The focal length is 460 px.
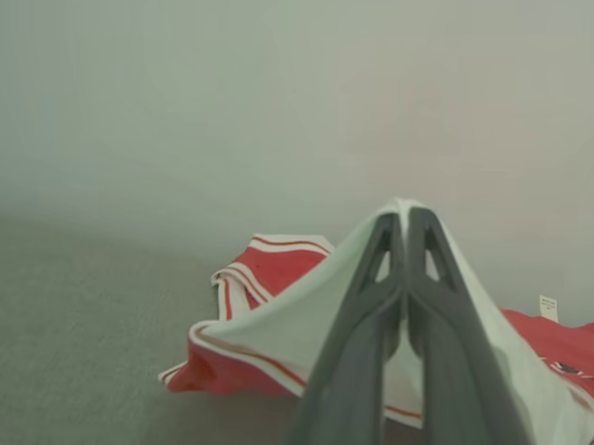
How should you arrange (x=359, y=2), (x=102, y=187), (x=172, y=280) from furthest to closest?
(x=102, y=187) → (x=359, y=2) → (x=172, y=280)

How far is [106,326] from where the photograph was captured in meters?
0.290

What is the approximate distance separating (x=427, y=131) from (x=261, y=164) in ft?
0.604

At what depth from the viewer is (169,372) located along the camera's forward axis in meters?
0.266

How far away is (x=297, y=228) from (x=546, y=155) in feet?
1.011

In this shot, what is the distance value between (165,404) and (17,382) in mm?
68

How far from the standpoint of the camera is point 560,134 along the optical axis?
1.570 ft

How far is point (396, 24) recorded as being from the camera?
432mm

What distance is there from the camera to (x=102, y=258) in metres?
0.348

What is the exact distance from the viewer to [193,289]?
0.340 metres

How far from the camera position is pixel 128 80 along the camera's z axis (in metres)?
0.466

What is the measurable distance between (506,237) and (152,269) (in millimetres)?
415

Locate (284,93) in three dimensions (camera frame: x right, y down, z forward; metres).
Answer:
(-0.011, -0.131, 0.468)

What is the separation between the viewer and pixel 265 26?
1.442 feet

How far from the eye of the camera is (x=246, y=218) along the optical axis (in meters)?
0.534

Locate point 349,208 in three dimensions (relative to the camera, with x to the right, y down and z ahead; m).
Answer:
(0.061, -0.017, 0.526)

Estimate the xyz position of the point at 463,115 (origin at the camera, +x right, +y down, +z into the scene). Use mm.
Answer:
(182, -119, 472)

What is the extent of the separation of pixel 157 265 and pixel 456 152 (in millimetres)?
329

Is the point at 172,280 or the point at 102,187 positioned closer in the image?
the point at 172,280

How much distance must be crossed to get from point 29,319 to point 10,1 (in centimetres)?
30.7

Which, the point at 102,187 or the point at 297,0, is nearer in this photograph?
the point at 297,0

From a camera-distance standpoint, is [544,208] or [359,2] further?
[544,208]

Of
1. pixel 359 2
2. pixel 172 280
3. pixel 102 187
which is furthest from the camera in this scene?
pixel 102 187
